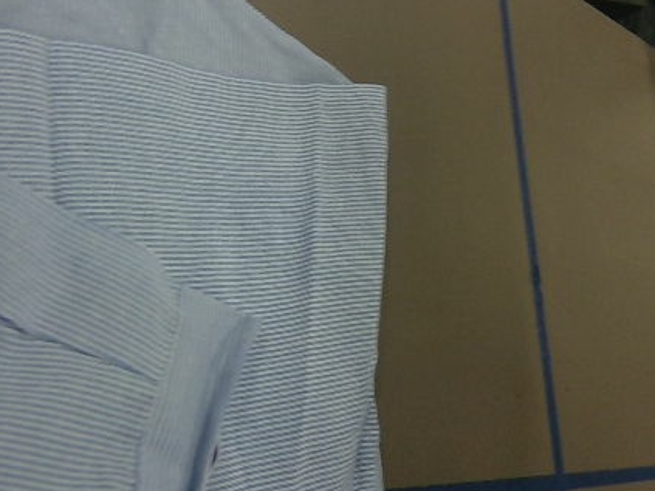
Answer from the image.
Camera-to-pixel column 499, row 211 range? Tell me briefly.
Answer: Its depth is about 48.6 centimeters.
Quick one: depth of pixel column 0, row 183? Tell me briefly.
Answer: 25.7 centimeters, roughly.
Distance from camera: which is greater, pixel column 423, row 358 or pixel column 92, row 135? Tell me briefly.
Answer: Pixel column 423, row 358 is the farther one.
Quick one: depth of pixel column 90, row 25? Tell me briefly.
Answer: It's roughly 29.9 centimeters from the lens.
